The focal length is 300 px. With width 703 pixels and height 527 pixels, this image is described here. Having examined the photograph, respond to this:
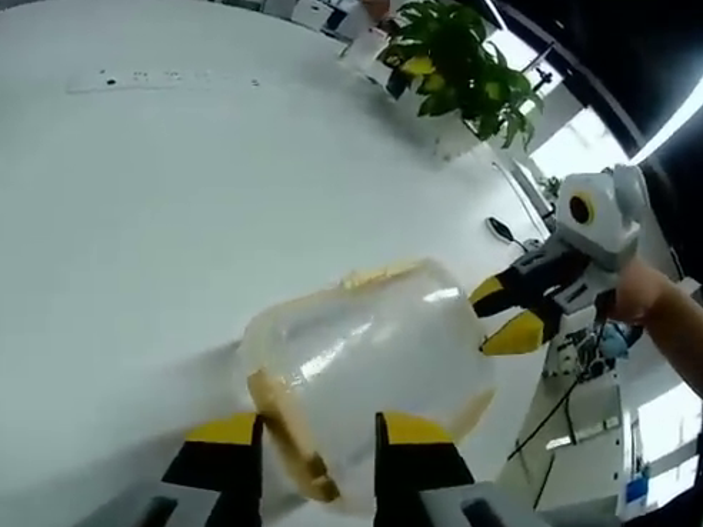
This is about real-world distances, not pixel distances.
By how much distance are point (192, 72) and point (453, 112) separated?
0.474 m

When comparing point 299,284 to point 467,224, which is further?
point 467,224

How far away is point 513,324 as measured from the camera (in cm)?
19.4

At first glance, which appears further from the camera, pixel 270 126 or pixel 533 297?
pixel 270 126

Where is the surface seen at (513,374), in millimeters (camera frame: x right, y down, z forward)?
(245, 161, 382)

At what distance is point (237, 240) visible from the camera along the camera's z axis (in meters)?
0.219

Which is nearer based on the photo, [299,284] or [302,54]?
[299,284]

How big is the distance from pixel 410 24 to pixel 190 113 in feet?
1.664

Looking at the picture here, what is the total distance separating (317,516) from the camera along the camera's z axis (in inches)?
5.60

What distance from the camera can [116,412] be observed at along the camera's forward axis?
0.359ft

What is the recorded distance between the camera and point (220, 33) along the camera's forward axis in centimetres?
42.7

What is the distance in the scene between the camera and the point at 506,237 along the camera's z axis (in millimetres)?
659

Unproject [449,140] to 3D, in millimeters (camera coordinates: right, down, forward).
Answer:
(207, -254, 571)

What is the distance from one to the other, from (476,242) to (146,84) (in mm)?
568

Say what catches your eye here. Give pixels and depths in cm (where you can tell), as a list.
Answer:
- green potted plant (462, 64): 45.7 cm
- white table (83, 207): 14.8 cm
- clear plastic container (369, 357)

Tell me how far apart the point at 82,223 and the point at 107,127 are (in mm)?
115

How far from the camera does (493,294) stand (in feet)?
0.769

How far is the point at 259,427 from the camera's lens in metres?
0.091
